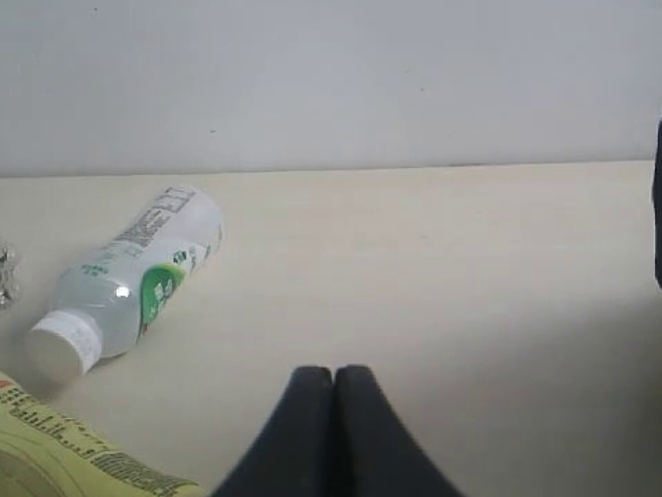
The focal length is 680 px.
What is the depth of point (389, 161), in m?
0.712
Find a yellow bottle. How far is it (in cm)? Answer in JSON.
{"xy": [11, 482], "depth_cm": 29.3}
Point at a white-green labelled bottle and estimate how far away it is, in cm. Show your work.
Pixel: (131, 281)
Opposite edges: (87, 254), (158, 314)
Span in the image = √((158 - 87)² + (314 - 254)²) = 93 px
Physical span ≈ 6.0 cm
Distance = focal length × physical span / span in the image = 680 × 6.0 / 93 = 43.9 cm
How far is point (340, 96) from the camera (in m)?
0.675
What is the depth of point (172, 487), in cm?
27.1
